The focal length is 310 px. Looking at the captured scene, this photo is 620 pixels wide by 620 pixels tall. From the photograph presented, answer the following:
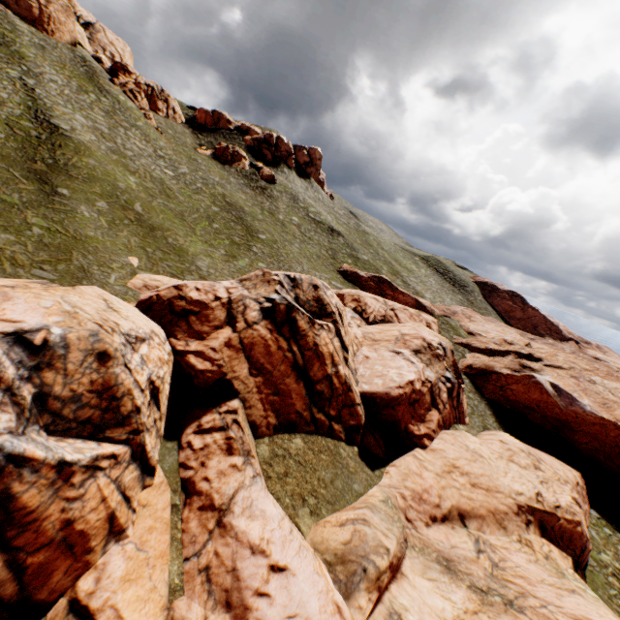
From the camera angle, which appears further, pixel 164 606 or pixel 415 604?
pixel 415 604

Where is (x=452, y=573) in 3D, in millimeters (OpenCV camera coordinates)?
(7548, 13944, 16375)

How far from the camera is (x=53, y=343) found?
10.9 metres

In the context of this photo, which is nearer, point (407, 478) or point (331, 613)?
point (331, 613)

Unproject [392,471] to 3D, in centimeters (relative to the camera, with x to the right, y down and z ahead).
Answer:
(572, 1114, 2141)

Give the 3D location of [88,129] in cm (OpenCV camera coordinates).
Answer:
(-2437, -1989, 3412)

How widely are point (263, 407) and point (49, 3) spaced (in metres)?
65.0

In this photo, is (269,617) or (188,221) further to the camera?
(188,221)

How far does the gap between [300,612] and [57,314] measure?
14574 mm

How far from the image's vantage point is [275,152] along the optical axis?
6406 centimetres

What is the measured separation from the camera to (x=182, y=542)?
42.9 feet

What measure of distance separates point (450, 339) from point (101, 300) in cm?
4589

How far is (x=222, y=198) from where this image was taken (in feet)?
146

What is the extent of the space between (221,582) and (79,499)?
6.26 meters

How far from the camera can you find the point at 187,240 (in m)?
31.1

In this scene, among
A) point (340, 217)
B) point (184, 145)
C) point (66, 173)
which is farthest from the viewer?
point (340, 217)

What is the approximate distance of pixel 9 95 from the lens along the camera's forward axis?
98.4ft

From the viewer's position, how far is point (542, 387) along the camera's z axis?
3550 cm

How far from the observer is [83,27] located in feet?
228

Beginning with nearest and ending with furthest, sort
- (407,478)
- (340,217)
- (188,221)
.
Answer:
1. (407,478)
2. (188,221)
3. (340,217)

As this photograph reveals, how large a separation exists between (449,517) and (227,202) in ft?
140

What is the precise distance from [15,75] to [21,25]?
1679 centimetres

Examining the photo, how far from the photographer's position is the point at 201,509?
1397cm
